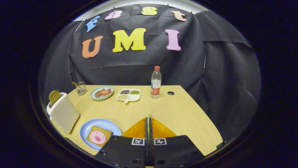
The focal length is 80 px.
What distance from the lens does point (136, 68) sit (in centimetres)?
74.8

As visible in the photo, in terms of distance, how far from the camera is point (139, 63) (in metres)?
0.732

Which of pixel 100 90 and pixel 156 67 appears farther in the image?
pixel 100 90

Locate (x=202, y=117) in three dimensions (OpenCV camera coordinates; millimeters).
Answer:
(279, 203, 300)

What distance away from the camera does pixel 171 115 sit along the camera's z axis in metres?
0.354

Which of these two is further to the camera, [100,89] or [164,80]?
[164,80]

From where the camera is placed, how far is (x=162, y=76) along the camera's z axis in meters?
0.820

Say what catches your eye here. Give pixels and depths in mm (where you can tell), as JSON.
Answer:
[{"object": "white toaster", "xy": [64, 113]}, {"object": "red cap", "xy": [157, 68], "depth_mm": 425}, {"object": "pale wooden table", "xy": [186, 111], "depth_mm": 365}, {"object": "white divided tray", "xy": [137, 98], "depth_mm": 481}, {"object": "round light-blue plate", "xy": [102, 122], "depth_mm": 244}]

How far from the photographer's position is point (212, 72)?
60.3 centimetres

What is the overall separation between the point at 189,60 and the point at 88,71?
3.965 feet

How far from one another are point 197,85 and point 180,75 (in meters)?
0.285

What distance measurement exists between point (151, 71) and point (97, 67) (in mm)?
623

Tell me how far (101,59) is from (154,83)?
67.0cm

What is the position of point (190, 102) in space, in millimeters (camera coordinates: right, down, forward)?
(262, 134, 442)

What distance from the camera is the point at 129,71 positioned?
749 millimetres

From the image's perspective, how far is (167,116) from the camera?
1.126 ft

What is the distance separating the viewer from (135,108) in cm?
40.4

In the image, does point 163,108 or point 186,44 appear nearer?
point 163,108
